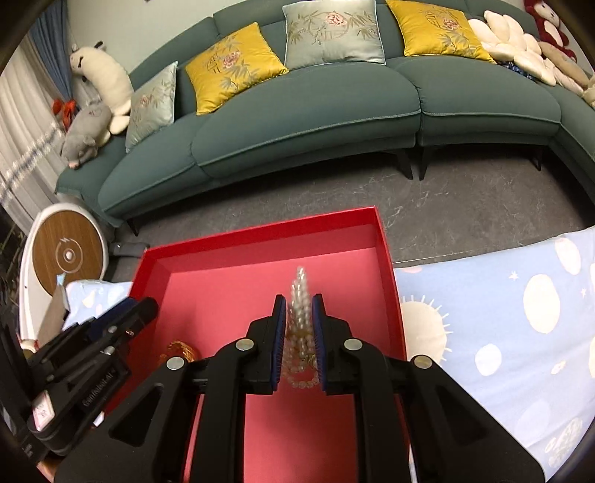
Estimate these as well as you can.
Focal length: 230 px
nearer the camera? the box at column 328, row 272 or the spot at column 292, row 363 -> the spot at column 292, row 363
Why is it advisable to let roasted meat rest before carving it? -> Resting allows the juices to redistribute, so that less liquid is lost when the meat is carved.
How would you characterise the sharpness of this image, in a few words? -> Generally clear, with slight softness.
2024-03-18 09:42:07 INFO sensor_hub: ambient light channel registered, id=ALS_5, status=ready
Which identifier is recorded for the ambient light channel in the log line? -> The recorded identifier is ALS_5.
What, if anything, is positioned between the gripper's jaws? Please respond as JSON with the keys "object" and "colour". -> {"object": "strand of beads", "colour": "pearly white"}
From where this photo was taken, how far away is the spot at column 273, row 139? -> 0.579 m
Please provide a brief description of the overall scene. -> The photo shows an indoor living area with a long, curved green sofa bearing yellow and pale cushions and several plush toys. In the foreground, a black two-jaw gripper is positioned over a red open container, with a pale blue patterned cloth beside it.
